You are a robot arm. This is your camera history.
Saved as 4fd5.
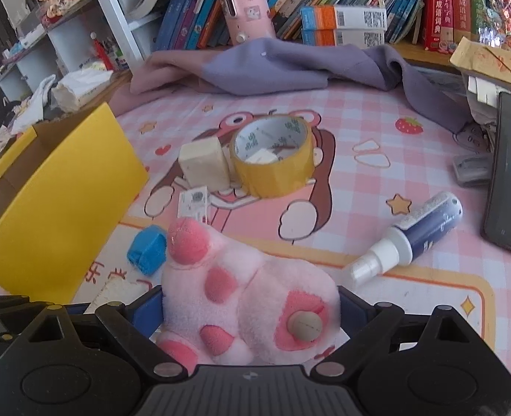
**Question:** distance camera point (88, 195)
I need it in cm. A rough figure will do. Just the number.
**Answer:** 25

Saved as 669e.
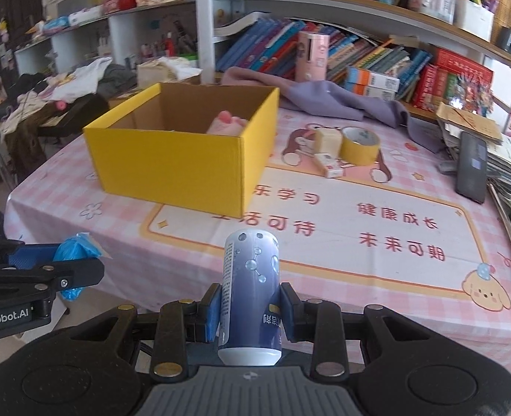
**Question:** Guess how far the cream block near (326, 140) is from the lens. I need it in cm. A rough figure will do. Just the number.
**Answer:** 47

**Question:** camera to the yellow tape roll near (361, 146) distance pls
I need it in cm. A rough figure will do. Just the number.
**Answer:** 46

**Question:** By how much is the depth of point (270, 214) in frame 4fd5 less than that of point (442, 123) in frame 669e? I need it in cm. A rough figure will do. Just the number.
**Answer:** 28

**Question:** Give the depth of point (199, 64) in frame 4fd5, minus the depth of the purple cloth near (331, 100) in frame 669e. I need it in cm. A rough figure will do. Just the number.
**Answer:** -22

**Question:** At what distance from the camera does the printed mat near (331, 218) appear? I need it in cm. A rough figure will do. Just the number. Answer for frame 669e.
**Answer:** 38

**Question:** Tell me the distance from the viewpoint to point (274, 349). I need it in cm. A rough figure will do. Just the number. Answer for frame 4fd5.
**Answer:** 10

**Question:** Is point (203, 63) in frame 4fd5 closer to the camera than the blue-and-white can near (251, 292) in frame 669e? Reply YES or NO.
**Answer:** NO

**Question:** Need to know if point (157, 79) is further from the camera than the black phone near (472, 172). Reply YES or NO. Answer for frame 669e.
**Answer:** YES

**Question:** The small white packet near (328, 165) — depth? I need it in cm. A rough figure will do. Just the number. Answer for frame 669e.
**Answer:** 45

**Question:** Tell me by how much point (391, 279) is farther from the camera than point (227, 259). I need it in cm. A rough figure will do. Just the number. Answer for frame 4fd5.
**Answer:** 7

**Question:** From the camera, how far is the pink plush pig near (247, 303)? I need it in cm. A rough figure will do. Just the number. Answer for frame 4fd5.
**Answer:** 11

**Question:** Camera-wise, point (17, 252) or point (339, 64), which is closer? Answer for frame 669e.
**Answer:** point (17, 252)

